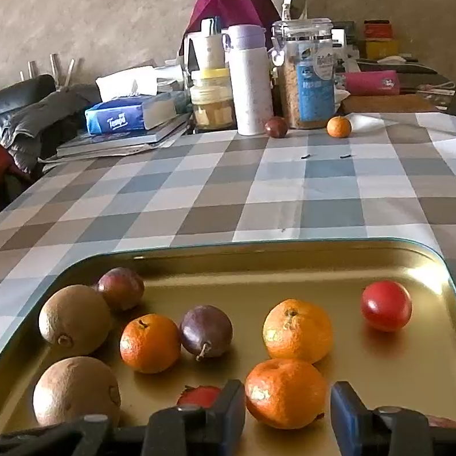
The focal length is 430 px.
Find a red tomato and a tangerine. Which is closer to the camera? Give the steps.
Red tomato: pixel (384, 301), depth ≈ 28.1 cm
Tangerine: pixel (285, 392), depth ≈ 21.7 cm
Depths: 21.7 < 28.1
Closer to the camera: tangerine
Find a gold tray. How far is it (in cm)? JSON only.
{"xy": [428, 369], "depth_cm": 26.2}
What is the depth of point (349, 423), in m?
0.10
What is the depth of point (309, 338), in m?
0.26
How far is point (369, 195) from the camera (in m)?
0.47
